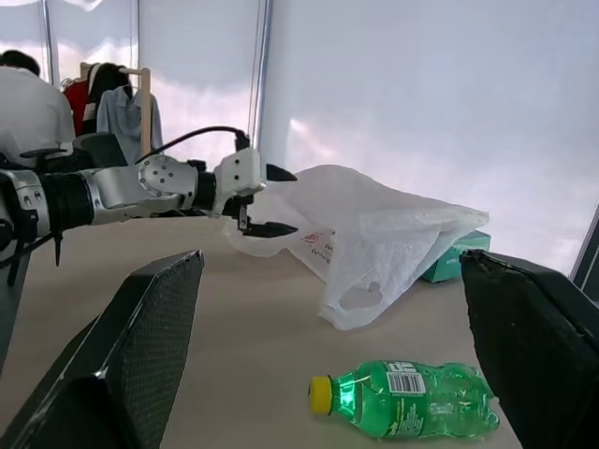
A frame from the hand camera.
**Question:** Of the two, the spot at x=96, y=181 and the spot at x=295, y=228, which one is farther back?
**Answer:** The spot at x=295, y=228

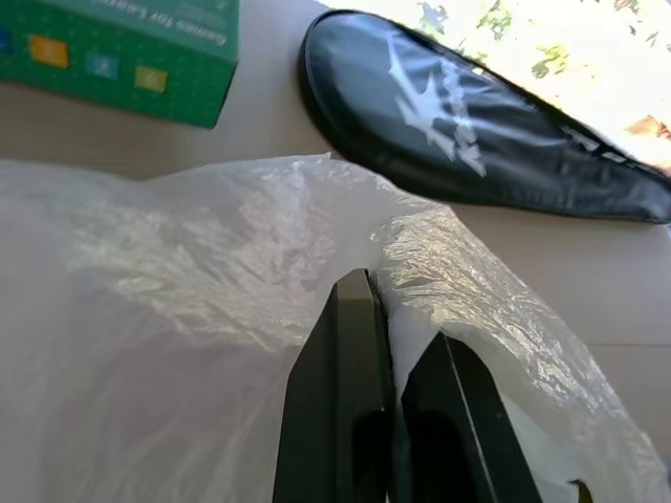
**Question:** Of the two, the spot at x=49, y=50 and the spot at x=377, y=97, which one is farther back?
**Answer:** The spot at x=377, y=97

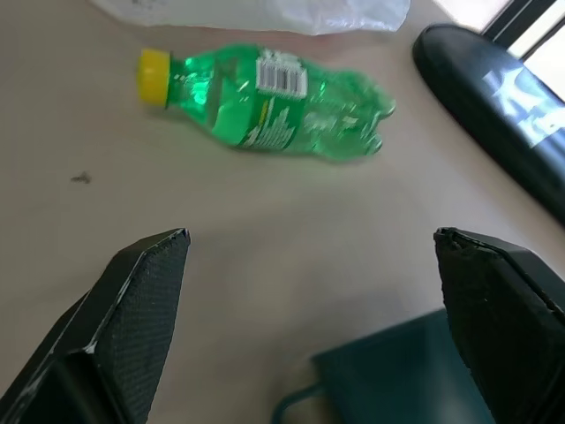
**Question:** Of the two, the green bottle at x=273, y=102 and the spot at x=550, y=114, which one is farther back?
**Answer:** The spot at x=550, y=114

